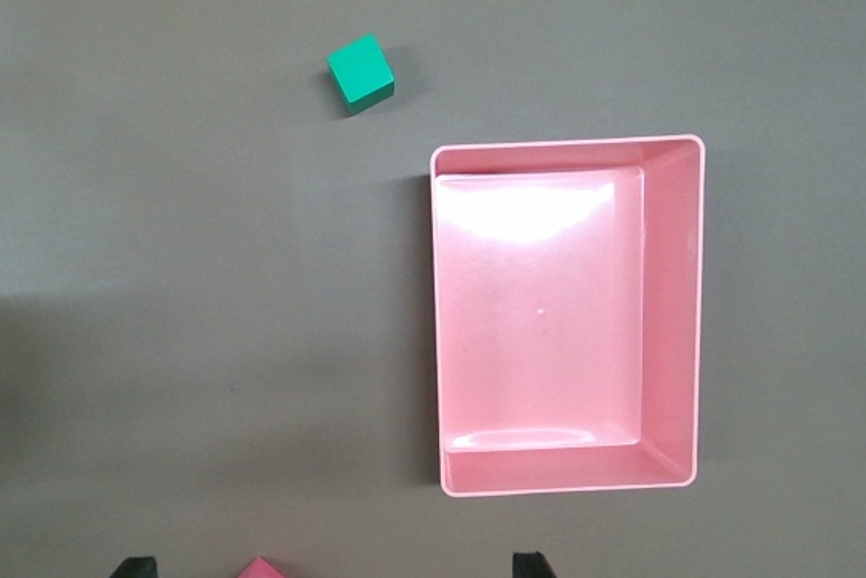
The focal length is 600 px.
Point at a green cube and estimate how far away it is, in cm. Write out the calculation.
Position in the image: (360, 69)
Edge pixels: (348, 46), (376, 103)
Span in pixels = √((376 - 348)² + (103 - 46)²) = 64 px
Actual span ≈ 5.7 cm
Depth = focal length · actual span / span in pixels = 600 · 5.7 / 64 = 53.4 cm
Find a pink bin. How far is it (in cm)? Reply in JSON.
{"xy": [570, 241], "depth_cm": 62.7}
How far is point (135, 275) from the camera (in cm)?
64.1
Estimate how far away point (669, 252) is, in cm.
58.2
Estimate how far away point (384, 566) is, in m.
0.685
